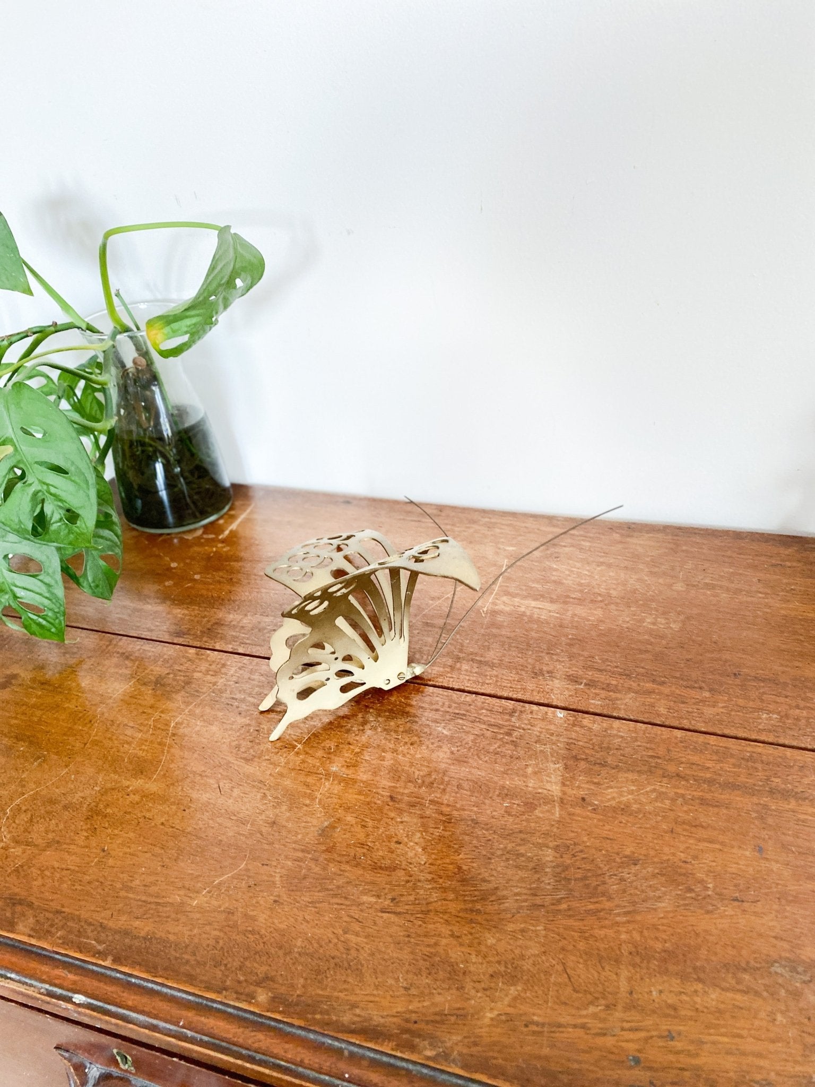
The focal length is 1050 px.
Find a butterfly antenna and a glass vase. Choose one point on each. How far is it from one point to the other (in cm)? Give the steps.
Butterfly antenna: pixel (508, 569), depth ≈ 69.4 cm
Glass vase: pixel (160, 436), depth ≈ 72.3 cm
Gap across the image ≈ 25.3 cm
Depth gap = 72.3 - 69.4 = 2.9 cm
Total distance = sqrt(gap across the image^2 + depth gap^2) = sqrt(25.3^2 + 2.9^2) = 25.5 cm
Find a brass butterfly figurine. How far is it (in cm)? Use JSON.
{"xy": [357, 617], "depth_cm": 61.6}
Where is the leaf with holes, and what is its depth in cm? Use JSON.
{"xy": [209, 295], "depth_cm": 61.3}
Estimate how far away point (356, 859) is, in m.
0.526
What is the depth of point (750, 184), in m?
0.604
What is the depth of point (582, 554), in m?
0.702
